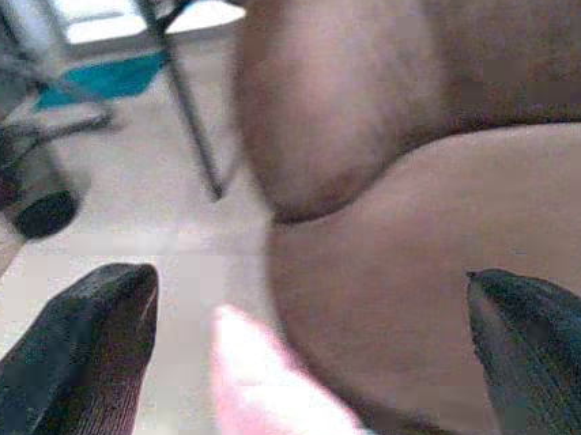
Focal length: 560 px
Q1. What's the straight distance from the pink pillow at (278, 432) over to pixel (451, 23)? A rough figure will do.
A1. about 601 millimetres

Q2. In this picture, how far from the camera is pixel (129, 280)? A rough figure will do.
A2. about 91 millimetres

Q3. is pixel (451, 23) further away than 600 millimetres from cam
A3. yes

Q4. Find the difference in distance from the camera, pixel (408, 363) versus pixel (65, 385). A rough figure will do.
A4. about 536 millimetres

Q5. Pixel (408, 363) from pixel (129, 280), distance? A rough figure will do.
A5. about 552 millimetres

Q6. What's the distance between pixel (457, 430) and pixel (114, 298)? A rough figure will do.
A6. about 565 millimetres

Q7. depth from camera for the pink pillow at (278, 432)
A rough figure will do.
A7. about 604 millimetres

